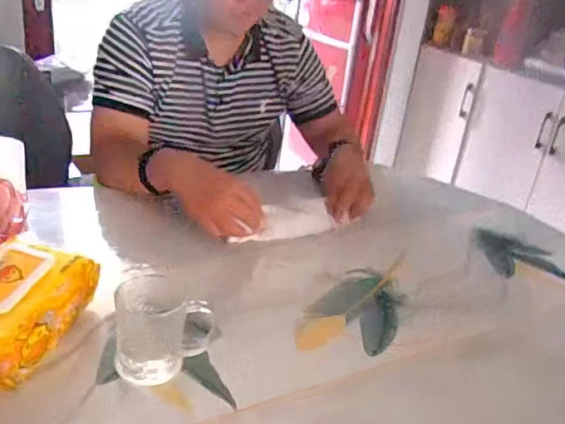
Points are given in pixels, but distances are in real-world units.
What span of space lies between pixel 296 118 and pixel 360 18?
1542 mm

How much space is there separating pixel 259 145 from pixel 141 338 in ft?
2.47

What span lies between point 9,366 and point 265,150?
83.0cm

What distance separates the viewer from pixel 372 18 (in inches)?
97.76

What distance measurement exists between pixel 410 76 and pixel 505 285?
1.94m

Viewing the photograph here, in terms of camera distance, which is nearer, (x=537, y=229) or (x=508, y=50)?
(x=537, y=229)

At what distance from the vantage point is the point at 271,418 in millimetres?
588

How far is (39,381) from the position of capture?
0.57 meters

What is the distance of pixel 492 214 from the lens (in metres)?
1.14

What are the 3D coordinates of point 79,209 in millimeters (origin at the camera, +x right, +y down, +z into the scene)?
(-470, -7, 1294)

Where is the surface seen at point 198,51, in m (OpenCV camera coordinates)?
(-0.167, -0.318, 1.111)

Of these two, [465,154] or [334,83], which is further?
[334,83]

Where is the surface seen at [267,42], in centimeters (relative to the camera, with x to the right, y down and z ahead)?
(-3.2, -35.1, 116.2)

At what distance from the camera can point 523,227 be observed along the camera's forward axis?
3.553 ft

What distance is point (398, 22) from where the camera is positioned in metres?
2.54

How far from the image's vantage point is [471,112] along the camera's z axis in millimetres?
2406

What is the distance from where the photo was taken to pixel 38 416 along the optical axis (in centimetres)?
53.6

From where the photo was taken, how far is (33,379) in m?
0.57

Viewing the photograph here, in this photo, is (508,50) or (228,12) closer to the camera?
(228,12)

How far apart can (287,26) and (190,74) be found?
0.782ft

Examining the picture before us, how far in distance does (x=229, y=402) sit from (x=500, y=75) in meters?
2.07

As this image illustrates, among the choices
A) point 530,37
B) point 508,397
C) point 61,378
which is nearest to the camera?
point 61,378

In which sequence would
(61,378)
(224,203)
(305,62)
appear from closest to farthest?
1. (61,378)
2. (224,203)
3. (305,62)
